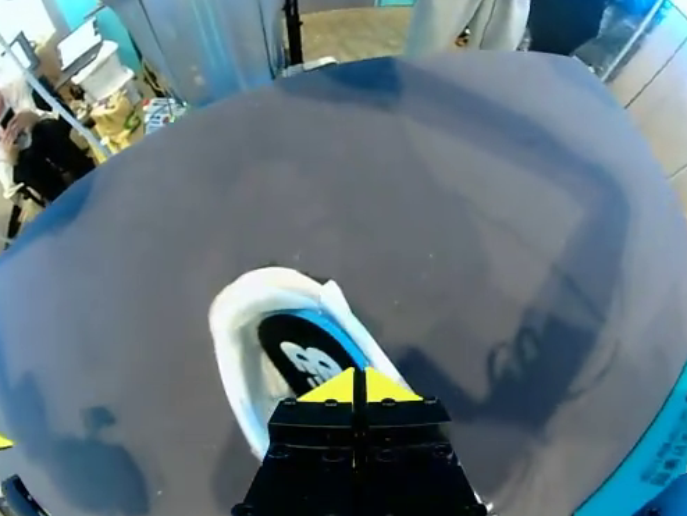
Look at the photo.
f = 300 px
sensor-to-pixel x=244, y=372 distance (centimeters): 14.3
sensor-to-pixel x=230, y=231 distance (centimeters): 25.6
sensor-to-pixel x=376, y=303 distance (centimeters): 23.8
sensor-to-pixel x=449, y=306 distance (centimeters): 23.8
